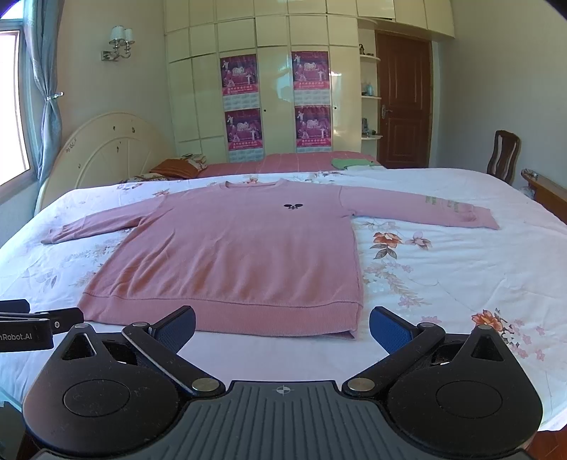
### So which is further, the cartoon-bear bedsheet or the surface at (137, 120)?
This photo doesn't show any cartoon-bear bedsheet.

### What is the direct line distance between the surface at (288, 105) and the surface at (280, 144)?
Roughly 44 centimeters.

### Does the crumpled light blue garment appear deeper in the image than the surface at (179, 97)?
I can't find the crumpled light blue garment in this picture.

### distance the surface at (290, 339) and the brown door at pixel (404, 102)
roughly 359 centimeters

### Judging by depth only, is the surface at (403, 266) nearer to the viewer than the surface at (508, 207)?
Yes

